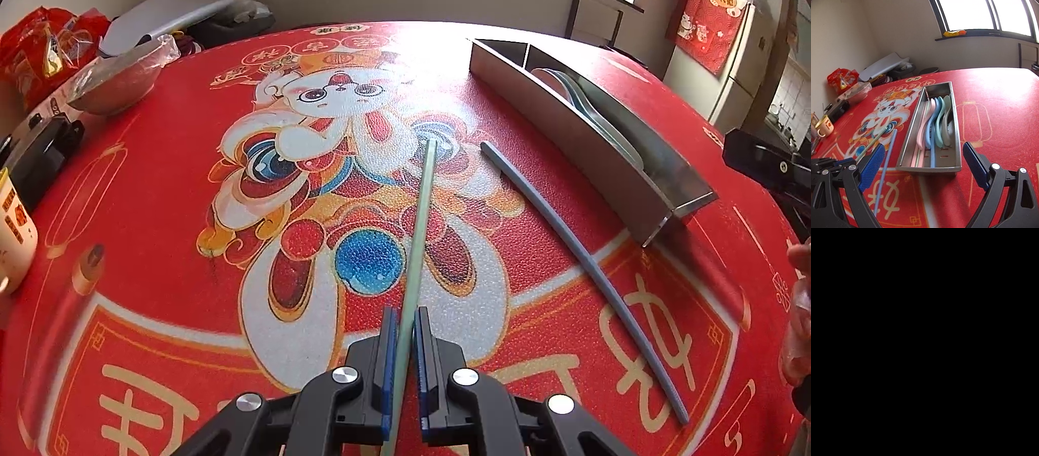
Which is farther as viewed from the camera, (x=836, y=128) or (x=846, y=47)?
(x=846, y=47)

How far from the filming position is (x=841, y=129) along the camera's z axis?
1.285ft

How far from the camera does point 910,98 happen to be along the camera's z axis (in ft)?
1.35

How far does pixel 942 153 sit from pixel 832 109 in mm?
710

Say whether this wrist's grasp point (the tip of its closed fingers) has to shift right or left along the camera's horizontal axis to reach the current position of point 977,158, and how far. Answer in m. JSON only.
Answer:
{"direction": "right", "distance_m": 0.048}

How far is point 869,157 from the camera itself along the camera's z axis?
3.29 inches

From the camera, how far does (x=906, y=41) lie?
1099 millimetres

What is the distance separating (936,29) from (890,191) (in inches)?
53.20

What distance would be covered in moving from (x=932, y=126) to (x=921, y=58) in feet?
3.93

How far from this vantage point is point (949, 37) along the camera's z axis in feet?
3.13

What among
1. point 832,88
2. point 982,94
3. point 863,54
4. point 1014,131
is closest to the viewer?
point 1014,131

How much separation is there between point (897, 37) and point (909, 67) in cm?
50.2

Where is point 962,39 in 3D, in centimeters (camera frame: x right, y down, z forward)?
(41.7, -82.1, 93.5)

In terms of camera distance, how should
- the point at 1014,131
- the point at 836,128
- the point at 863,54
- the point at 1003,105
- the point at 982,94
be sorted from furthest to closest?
the point at 863,54
the point at 836,128
the point at 982,94
the point at 1003,105
the point at 1014,131

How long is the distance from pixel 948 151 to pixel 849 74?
978mm

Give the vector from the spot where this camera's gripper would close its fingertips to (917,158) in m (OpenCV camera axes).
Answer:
(-0.011, 0.044, 0.063)

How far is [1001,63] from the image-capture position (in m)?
0.94

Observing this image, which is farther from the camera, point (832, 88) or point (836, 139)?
point (832, 88)

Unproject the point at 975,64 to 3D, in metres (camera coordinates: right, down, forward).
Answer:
(0.591, -0.576, 1.070)

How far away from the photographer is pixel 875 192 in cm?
15.1

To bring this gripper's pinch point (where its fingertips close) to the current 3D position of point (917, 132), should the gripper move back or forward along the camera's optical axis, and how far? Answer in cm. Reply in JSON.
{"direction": "forward", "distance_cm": 10.9}

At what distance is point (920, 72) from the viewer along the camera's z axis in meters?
1.16

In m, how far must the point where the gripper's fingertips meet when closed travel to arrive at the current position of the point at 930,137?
0.09

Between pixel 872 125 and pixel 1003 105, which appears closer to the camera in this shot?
pixel 1003 105

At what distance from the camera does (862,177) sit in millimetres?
62

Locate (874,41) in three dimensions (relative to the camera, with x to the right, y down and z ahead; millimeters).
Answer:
(-681, -1001, 1114)

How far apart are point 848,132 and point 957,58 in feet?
4.05
